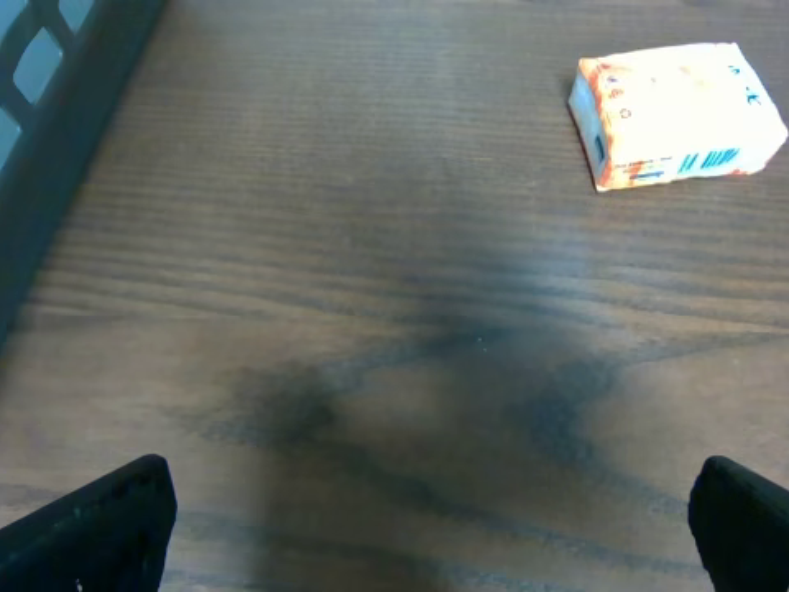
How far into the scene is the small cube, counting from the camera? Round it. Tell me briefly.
The camera is 21 centimeters from the small cube.

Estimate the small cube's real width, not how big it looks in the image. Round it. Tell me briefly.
8 centimeters or so.

